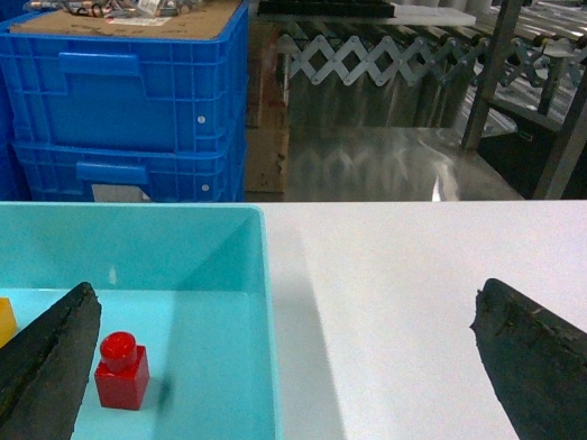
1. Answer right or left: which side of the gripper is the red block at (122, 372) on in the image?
left
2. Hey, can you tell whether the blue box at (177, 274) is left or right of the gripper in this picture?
left
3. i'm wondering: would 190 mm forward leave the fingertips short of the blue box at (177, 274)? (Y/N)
Y
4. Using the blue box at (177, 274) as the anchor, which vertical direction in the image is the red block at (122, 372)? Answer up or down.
down
